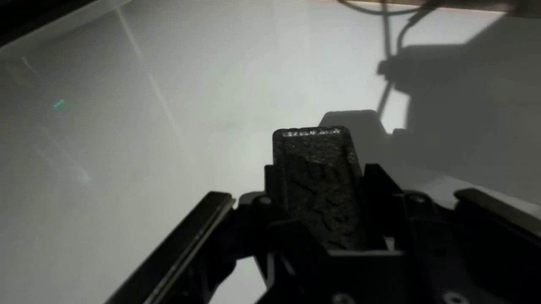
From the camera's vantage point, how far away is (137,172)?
1.029 feet

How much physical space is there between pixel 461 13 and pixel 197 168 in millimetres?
407

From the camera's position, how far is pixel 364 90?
13.32 inches

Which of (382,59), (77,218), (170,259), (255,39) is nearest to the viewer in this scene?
(170,259)

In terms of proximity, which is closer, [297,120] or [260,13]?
[297,120]

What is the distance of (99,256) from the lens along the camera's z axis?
0.258 meters

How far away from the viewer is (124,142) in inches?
13.83

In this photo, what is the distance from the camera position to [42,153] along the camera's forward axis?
1.227ft

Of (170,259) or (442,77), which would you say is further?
(442,77)

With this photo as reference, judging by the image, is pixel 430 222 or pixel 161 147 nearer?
pixel 430 222

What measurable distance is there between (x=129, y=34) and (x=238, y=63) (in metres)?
0.282

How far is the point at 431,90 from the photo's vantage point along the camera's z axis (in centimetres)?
32.0

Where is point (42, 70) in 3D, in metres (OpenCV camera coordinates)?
(-0.394, -0.143, 0.539)

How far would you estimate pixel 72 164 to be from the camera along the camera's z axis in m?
0.347

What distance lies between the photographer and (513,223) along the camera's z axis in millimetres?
107

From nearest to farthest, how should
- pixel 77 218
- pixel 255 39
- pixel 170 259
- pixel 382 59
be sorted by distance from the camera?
pixel 170 259
pixel 77 218
pixel 382 59
pixel 255 39

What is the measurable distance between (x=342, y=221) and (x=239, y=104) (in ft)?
0.810

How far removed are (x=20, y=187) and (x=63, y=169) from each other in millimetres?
50

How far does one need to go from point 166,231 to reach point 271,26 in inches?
14.27

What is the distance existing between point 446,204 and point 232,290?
0.168m

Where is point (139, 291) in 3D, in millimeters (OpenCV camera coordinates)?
(-33, 35, 79)

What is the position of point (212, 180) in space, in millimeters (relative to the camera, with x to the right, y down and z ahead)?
(-53, 26, 287)

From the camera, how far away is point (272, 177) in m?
0.145
